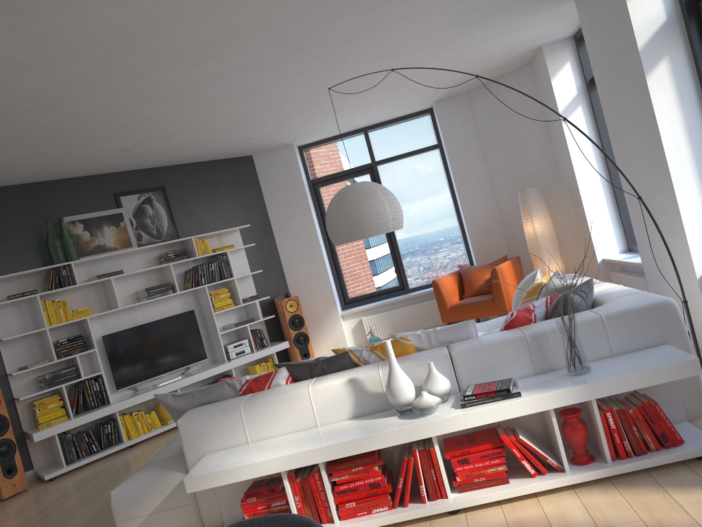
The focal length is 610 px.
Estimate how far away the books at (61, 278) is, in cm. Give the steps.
Edge pixels: (59, 267), (63, 287)
Actual size ~ 21.8 cm
Size in the image = sqrt((63 - 59)**2 + (287 - 267)**2) = 20 px
Depth = focal length * actual size / size in the image = 610 * 21.8 / 20 = 664.9 cm
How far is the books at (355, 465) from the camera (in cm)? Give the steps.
Edge pixels: (330, 476), (382, 460)
Actual size ~ 28.8 cm
Size in the image = sqrt((382 - 330)**2 + (476 - 460)**2) = 54 px
Depth = focal length * actual size / size in the image = 610 * 28.8 / 54 = 325.3 cm
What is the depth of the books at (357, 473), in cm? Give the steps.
Edge pixels: (329, 479), (379, 470)
Actual size ~ 27.1 cm
Size in the image = sqrt((379 - 329)**2 + (479 - 470)**2) = 51 px
Depth = focal length * actual size / size in the image = 610 * 27.1 / 51 = 324.1 cm
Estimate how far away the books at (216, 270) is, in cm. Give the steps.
Edge pixels: (213, 260), (218, 281)
Actual size ~ 25.9 cm
Size in the image = sqrt((218 - 213)**2 + (281 - 260)**2) = 22 px
Depth = focal length * actual size / size in the image = 610 * 25.9 / 22 = 718.1 cm
